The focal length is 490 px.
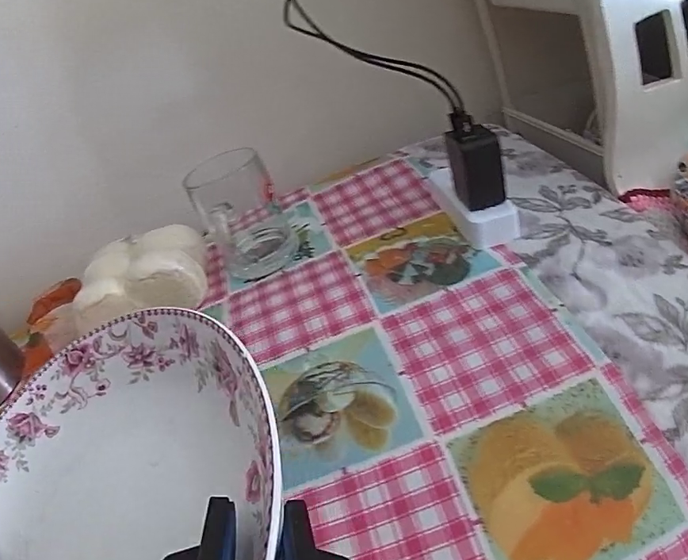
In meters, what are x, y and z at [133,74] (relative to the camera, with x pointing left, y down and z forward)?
(0.246, -0.273, 0.538)

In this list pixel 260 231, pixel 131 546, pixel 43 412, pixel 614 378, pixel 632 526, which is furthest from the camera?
pixel 260 231

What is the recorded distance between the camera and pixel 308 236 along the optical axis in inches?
20.89

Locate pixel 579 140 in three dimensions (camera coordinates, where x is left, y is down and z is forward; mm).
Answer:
(-287, -179, 527)

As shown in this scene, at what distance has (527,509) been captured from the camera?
236 mm

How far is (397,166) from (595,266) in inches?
10.94

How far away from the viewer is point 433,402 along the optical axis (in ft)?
1.025

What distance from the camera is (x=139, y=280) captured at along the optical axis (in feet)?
1.452

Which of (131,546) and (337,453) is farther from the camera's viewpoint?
(337,453)

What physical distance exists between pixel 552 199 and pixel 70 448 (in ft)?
1.520

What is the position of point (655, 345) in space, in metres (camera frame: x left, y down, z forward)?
(-0.224, 0.031, 0.293)

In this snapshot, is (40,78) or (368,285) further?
(40,78)

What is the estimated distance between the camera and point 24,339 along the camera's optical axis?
0.583m

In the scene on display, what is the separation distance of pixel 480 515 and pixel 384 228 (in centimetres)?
31.4

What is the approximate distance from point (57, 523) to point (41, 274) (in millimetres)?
571

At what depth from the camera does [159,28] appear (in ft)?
1.710

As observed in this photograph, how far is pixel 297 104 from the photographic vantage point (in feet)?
2.033

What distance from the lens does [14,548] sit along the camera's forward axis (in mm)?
150

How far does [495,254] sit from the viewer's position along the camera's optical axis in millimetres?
417

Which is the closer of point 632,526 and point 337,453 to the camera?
point 632,526

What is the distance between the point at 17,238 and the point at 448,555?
662 mm

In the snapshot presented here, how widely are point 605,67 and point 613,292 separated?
0.683 feet

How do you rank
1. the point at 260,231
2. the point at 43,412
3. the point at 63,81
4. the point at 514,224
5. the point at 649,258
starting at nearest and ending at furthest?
the point at 43,412 → the point at 649,258 → the point at 514,224 → the point at 260,231 → the point at 63,81
